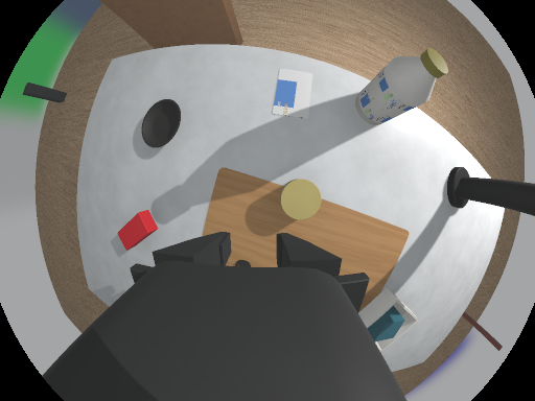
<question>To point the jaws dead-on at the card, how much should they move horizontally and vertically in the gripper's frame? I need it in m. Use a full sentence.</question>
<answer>The end effector points straight at the card after shifting 0.048 meters to the right and 0.174 meters up.</answer>
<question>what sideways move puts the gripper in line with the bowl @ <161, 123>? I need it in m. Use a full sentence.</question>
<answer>For the fingers to line up with the bowl, the hand should shift 0.176 meters to the left.</answer>
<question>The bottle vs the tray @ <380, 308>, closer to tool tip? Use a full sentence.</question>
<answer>Between the bottle and the tray, the closer to the fingers is the bottle.</answer>
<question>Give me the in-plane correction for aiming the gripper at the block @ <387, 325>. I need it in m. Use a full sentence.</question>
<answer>The sideways and vertical offset from the gripper's axis to the block @ <387, 325> is 0.232 meters to the right and 0.216 meters down.</answer>
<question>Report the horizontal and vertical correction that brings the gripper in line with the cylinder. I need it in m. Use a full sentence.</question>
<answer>Lining up the fingers on the cylinder means moving them 0.052 meters to the right and 0.014 meters up.</answer>
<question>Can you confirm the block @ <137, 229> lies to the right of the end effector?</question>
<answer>No</answer>
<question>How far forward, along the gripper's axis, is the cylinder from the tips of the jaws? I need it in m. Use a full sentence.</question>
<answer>Measured along the approach axis, the fingertips are short of the cylinder by 0.114 meters.</answer>
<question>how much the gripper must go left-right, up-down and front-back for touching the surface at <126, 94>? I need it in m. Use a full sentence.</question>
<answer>In the tool frame, the surface at <126, 94> is offset from the fingertips by 0.297 meters to the left, 0.237 meters up and 0.169 meters forward.</answer>
